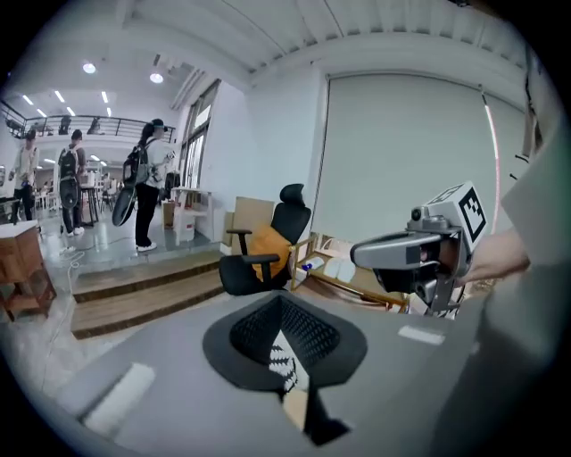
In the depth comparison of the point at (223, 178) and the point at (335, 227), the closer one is the point at (335, 227).
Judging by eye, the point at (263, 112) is 139 cm from the camera.
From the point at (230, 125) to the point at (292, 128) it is 127 cm.
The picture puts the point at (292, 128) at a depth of 120 cm.
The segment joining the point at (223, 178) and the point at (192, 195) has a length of 55 cm.
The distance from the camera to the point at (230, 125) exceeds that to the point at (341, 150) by 65 cm.
